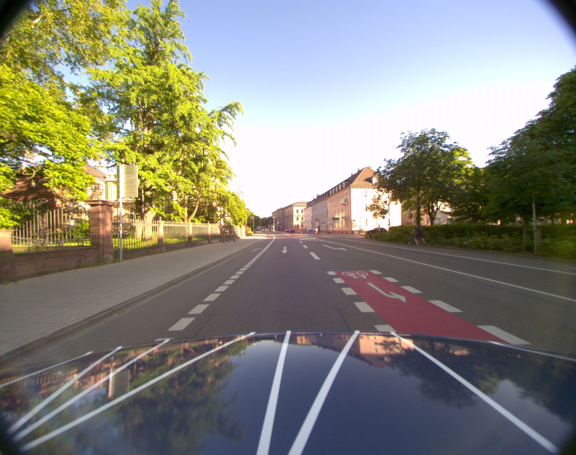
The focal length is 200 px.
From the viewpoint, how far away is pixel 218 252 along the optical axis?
1477cm

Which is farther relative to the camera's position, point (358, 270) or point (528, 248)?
point (528, 248)

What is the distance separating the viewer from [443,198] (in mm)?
17525

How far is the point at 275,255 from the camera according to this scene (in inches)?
520

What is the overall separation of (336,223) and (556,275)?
51.5 metres

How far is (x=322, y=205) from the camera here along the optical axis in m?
72.7

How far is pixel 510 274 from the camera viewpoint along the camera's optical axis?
6.92 metres

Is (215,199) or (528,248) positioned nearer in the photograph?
(528,248)

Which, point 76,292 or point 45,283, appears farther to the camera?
point 45,283

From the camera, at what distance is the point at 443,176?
56.4ft

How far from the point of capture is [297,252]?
14.3 m

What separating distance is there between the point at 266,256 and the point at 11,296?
963 cm

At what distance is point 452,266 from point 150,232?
64.5ft

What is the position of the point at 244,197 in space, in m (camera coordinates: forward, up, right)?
(26.93, 4.31, -5.90)

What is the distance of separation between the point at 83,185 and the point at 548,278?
1747 centimetres

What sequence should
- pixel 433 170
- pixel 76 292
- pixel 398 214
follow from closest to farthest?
pixel 76 292 < pixel 433 170 < pixel 398 214

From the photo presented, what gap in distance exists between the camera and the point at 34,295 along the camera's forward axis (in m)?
5.21

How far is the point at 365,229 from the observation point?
4757 centimetres

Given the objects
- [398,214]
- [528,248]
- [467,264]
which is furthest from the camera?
[398,214]

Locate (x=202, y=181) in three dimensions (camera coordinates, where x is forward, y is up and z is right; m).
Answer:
(18.35, 4.34, -7.84)

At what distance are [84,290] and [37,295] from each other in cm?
92

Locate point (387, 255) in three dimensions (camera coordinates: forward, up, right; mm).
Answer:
(11490, -1456, 5615)

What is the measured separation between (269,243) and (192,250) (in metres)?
9.62
